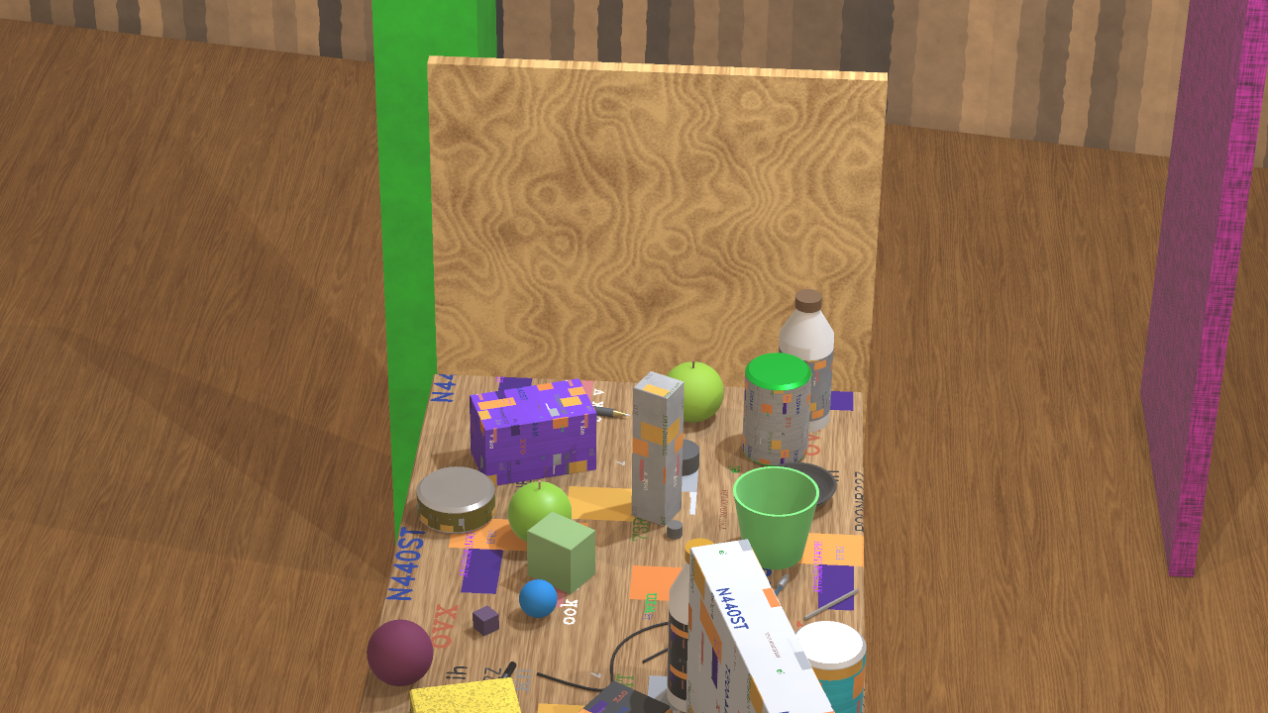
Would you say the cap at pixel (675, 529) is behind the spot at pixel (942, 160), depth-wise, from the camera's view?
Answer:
no
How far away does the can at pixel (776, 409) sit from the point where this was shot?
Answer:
Depth: 10.4ft.
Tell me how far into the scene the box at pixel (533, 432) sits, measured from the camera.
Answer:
Roughly 10.4ft from the viewpoint.
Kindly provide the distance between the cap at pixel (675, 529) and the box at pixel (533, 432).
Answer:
Straight line: 0.6ft.
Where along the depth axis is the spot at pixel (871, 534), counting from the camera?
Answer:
15.2ft or so.
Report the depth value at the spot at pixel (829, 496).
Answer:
About 10.3ft.
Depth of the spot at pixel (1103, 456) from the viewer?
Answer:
Around 15.9ft.
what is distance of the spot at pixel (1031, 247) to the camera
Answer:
The spot at pixel (1031, 247) sits about 17.8ft away.
